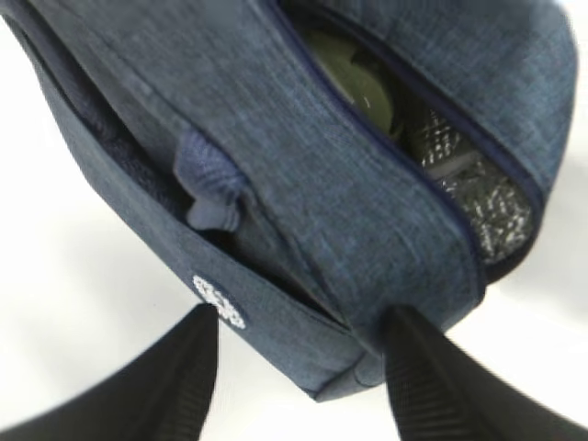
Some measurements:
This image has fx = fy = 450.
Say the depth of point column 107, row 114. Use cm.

17 cm

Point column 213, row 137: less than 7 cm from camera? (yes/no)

no

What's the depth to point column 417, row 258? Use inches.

4 in

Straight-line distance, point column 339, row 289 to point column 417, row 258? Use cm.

2 cm

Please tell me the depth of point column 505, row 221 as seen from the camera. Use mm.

143 mm

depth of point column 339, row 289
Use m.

0.10 m

